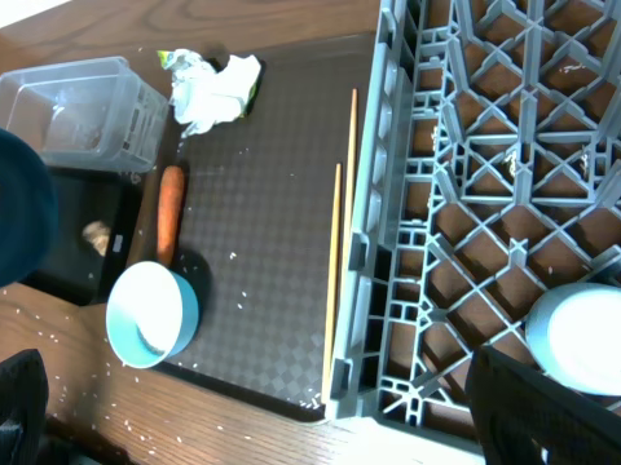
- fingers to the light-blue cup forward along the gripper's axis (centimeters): 36.4
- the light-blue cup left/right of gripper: left
